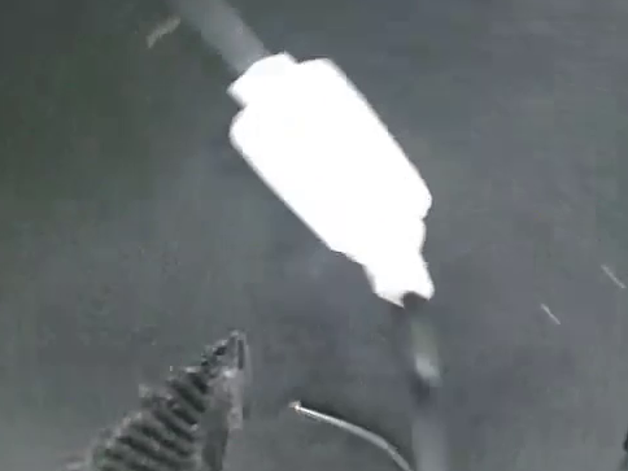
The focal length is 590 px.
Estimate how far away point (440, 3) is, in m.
0.158
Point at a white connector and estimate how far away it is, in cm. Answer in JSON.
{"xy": [306, 130], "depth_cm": 17.3}
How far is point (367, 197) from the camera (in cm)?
18.4
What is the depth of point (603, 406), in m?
0.225
